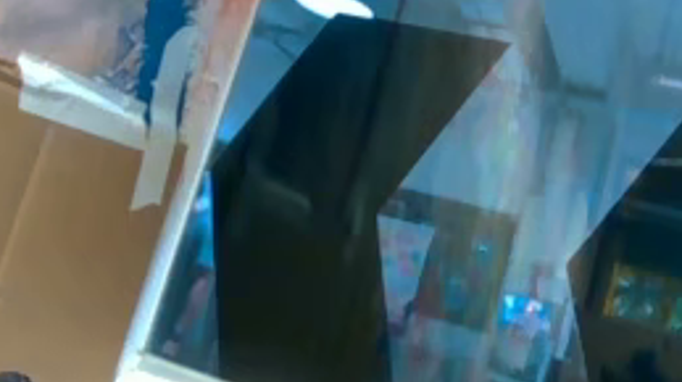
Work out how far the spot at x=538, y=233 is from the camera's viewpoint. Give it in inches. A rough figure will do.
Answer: 33 in
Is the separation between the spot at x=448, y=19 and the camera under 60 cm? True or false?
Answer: false
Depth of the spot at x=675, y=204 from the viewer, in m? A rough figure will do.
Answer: 0.80 m
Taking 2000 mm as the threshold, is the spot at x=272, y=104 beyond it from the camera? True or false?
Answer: false
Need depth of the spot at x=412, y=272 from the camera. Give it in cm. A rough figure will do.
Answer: 87 cm
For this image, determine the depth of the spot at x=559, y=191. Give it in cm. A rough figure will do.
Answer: 84 cm
